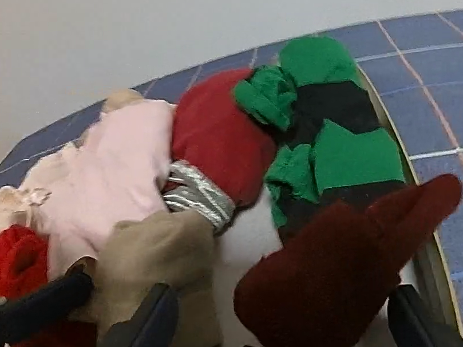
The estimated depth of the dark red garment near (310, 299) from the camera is 0.106 m.
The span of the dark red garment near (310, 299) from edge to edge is 0.037 m.
